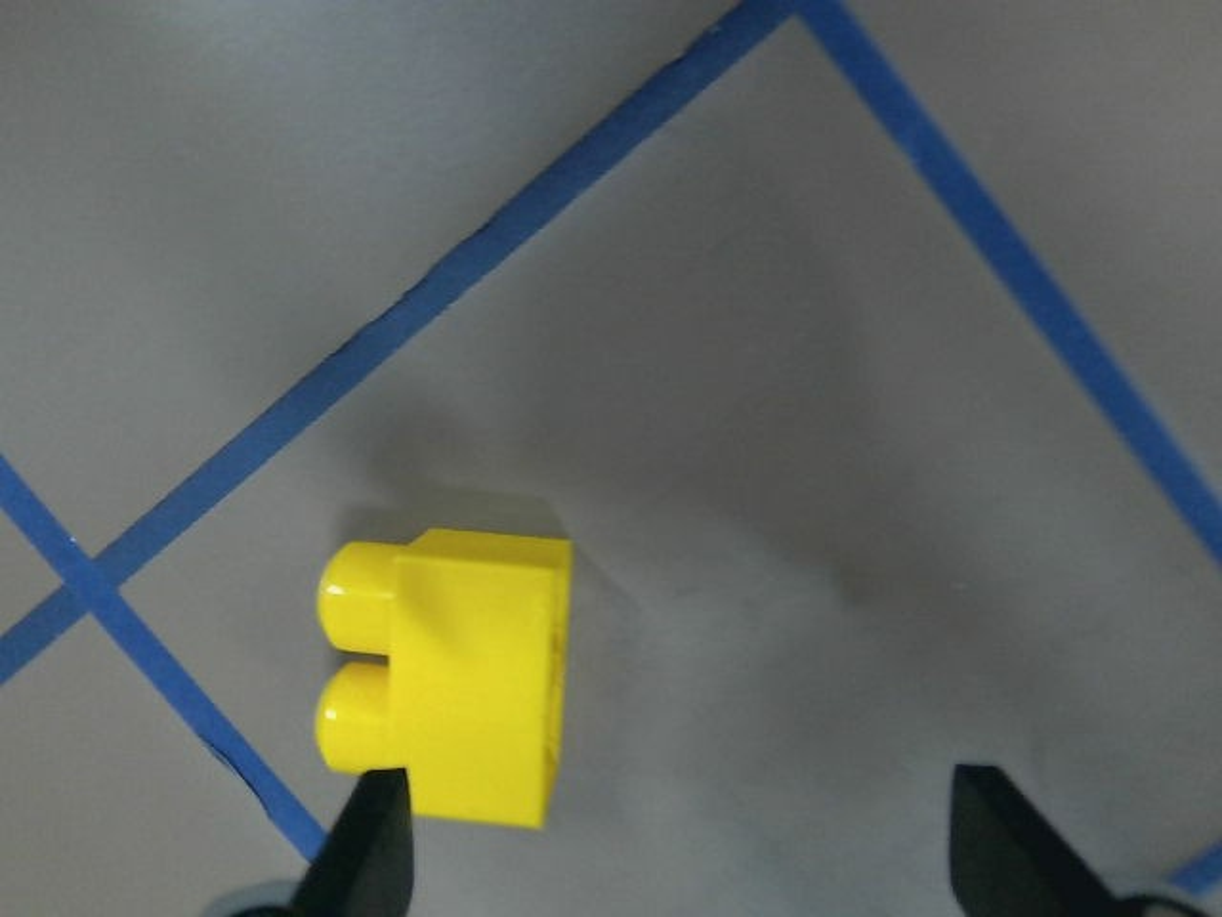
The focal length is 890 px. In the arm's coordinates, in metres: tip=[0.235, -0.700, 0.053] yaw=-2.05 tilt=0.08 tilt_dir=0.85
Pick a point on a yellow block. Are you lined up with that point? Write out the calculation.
Yellow block: pixel (464, 610)
Going straight down, the gripper lands at: (686, 675)
Gap right in the picture ≈ -0.046 m
Gap up in the picture ≈ 0.023 m
Picture right, in the arm's axes = (cos(yaw), sin(yaw)) = (cos(-2.05), sin(-2.05)) = (-0.461, -0.887)
Picture up, in the arm's axes = (-sin(yaw), cos(yaw)) = (0.887, -0.461)
Move = gap right * picture right + gap up * picture up = -0.046 * (-0.461, -0.887) + 0.023 * (0.887, -0.461) = (0.042, 0.030) m
Goal = tip + move = (0.235, -0.700) + (0.042, 0.030) = (0.277, -0.670) m
Length of the move = sqrt(0.042^2 + 0.030^2) = 0.052 m
Lined up (within 0.02 m)? 0.052 >= 0.02, so no
